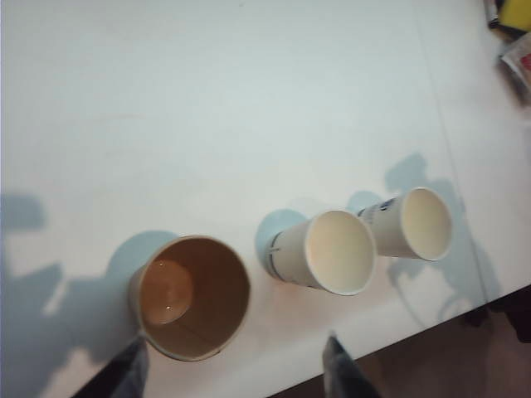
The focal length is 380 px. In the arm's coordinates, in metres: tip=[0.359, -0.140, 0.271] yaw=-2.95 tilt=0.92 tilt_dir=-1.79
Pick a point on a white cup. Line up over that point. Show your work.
White cup: pixel (327, 253)
Where the gripper would land: (116, 327)
Gap right in the image ≈ 0.151 m
Gap up in the image ≈ 0.064 m
Image right, in the arm's axes = (cos(yaw), sin(yaw)) = (cos(-2.95), sin(-2.95)) = (-0.982, -0.190)
Image up, in the arm's axes = (-sin(yaw), cos(yaw)) = (0.190, -0.982)
Move = gap right · image right + gap up · image up = 0.151 · (-0.982, -0.190) + 0.064 · (0.190, -0.982) = (-0.136, -0.092) m
New position = tip + move = (0.359, -0.140) + (-0.136, -0.092) = (0.223, -0.232) m
Distance to move = √((-0.136)² + (-0.092)²) = 0.164 m
Already lined up (within 0.02 m)? 0.164 ≥ 0.02, so no
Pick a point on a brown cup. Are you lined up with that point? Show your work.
Brown cup: pixel (207, 286)
Where the gripper would land: (116, 327)
Gap right in the image ≈ 0.061 m
Gap up in the image ≈ 0.033 m
Image right, in the arm's axes = (cos(yaw), sin(yaw)) = (cos(-2.95), sin(-2.95)) = (-0.982, -0.190)
Image up, in the arm's axes = (-sin(yaw), cos(yaw)) = (0.190, -0.982)
Move = gap right · image right + gap up · image up = 0.061 · (-0.982, -0.190) + 0.033 · (0.190, -0.982) = (-0.054, -0.044) m
New position = tip + move = (0.359, -0.140) + (-0.054, -0.044) = (0.305, -0.184) m
Distance to move = √((-0.054)² + (-0.044)²) = 0.070 m
Lined up (within 0.02 m)? 0.070 ≥ 0.02, so no
